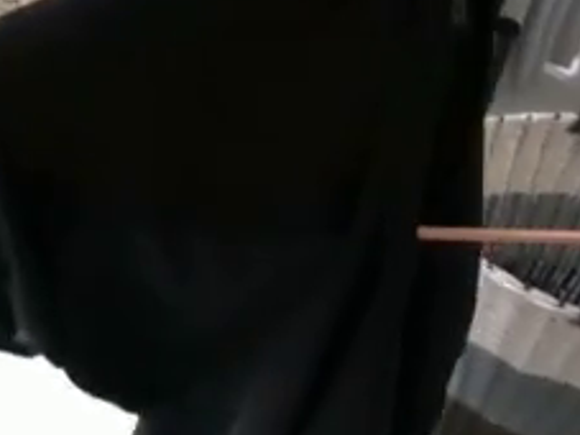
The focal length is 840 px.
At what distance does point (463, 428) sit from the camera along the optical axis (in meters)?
1.173

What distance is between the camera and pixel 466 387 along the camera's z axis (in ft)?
3.604

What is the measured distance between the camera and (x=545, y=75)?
1.808 m

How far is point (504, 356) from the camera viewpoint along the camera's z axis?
3.291 feet

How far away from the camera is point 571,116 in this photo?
109.6 cm

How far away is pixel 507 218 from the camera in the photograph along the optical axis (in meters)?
1.226
